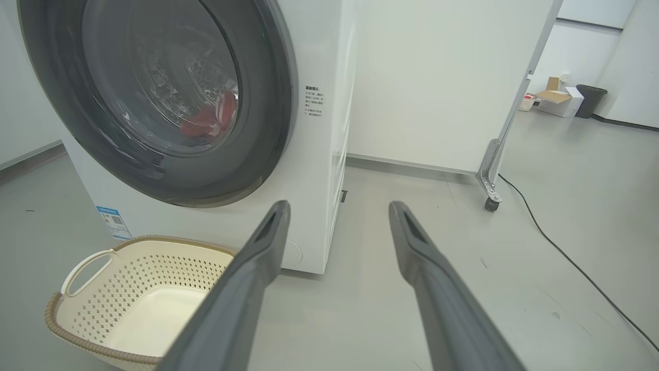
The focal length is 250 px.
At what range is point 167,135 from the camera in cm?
49.9

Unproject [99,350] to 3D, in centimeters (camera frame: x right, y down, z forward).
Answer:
(-32.2, 20.6, 33.5)

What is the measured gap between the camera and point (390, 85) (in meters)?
0.896

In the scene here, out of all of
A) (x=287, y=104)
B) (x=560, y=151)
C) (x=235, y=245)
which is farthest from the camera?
(x=560, y=151)

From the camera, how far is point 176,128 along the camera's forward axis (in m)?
0.519

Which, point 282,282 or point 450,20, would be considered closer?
point 282,282

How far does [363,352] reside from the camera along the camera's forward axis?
0.494m

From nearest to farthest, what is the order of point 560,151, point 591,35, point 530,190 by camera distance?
point 530,190, point 560,151, point 591,35

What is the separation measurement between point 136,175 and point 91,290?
0.732ft

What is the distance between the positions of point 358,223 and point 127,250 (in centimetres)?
60.3

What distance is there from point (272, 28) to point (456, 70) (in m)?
0.754

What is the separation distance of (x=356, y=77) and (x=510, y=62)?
0.508 metres

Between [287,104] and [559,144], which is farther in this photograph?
[559,144]

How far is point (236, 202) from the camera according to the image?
0.519 m

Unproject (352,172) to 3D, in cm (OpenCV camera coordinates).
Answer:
(10.6, -14.0, 111.7)

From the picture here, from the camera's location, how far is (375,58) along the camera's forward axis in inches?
33.81

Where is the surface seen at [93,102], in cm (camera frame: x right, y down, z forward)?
(-44.1, -18.9, 45.3)

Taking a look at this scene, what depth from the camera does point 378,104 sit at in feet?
3.086

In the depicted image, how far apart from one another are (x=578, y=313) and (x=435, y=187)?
59.9cm

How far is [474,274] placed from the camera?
0.676m

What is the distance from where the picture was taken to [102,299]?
455 mm

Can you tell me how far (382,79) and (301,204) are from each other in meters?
0.638

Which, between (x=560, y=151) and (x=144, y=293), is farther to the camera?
(x=560, y=151)
